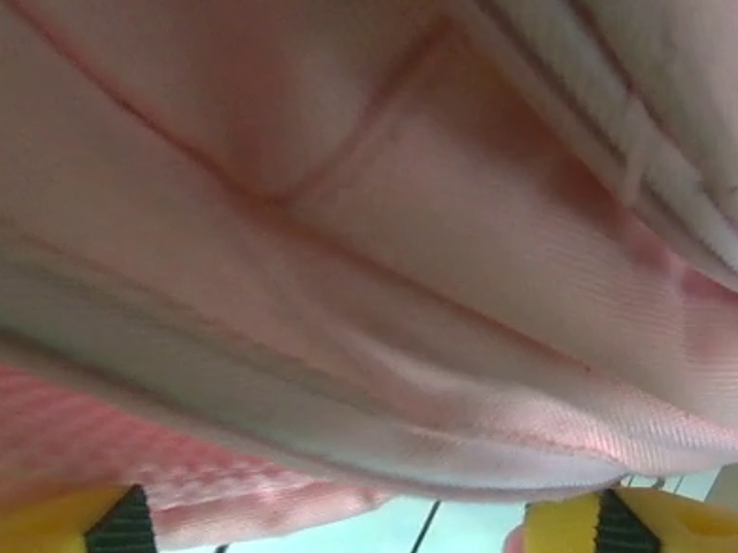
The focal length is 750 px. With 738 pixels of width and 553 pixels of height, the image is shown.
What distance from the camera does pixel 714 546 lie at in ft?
0.25

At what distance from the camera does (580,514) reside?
0.491 ft

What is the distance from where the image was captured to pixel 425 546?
0.932 feet

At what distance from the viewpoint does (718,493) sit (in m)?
0.64
